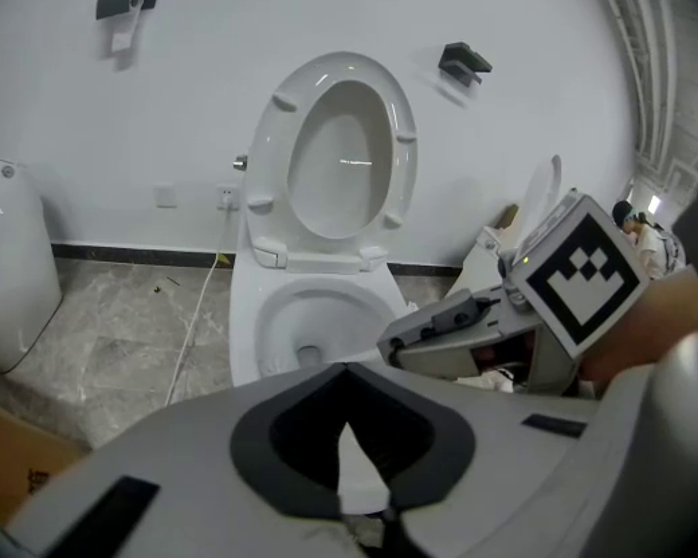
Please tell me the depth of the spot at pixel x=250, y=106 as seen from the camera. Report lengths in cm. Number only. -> 44.7
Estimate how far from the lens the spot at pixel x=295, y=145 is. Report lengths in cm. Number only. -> 30.5
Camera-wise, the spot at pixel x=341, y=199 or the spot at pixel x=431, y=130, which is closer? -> spot at pixel x=341, y=199
